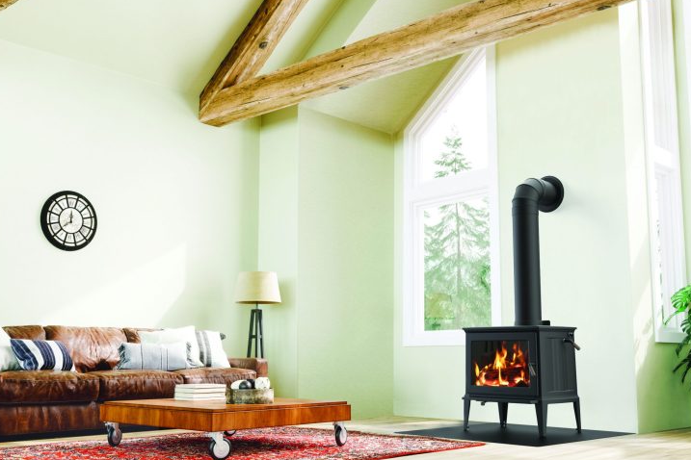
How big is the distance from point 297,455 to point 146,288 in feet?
9.84

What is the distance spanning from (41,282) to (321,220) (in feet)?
8.25

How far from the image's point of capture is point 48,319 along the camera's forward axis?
20.0ft

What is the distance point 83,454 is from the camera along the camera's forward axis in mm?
4211

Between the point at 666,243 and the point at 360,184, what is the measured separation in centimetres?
279

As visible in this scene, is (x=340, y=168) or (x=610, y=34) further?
(x=340, y=168)

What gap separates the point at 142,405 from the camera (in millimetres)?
4307

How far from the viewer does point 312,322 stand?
7.12 m

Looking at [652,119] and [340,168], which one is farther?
[340,168]

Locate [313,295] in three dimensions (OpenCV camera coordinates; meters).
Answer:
(-0.29, 0.60, 7.18)

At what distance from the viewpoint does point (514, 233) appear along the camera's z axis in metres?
5.97

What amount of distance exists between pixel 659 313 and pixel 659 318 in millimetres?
37

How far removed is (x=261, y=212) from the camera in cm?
763

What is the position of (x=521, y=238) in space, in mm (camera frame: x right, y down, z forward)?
(1310, 60, 5881)

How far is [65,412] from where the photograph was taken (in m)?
5.20

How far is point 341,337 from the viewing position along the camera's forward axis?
7.33 metres

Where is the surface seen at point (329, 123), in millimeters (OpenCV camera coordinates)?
(-157, -1021, 7542)

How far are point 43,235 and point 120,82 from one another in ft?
5.03

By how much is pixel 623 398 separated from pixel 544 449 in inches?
52.2

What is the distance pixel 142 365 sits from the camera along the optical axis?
5868 millimetres
